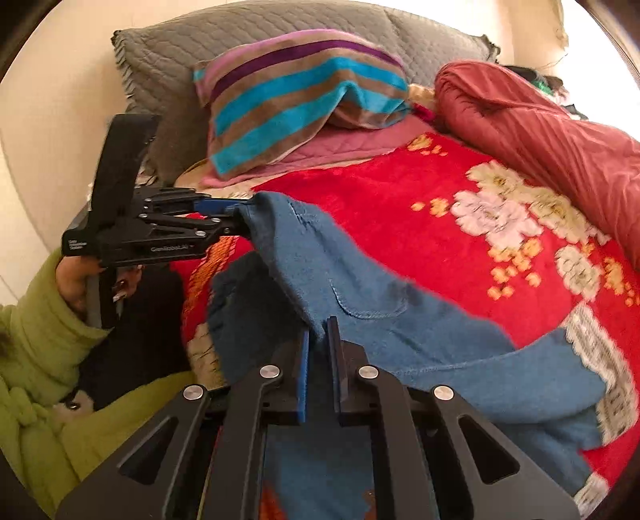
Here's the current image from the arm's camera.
* **farthest of the surface at (492,290) and the surface at (225,374):** The surface at (492,290).
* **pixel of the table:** Not visible.
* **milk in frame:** Nope.
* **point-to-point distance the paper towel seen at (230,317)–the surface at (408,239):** No paper towel visible.
* **blanket pixel:** (400,208)
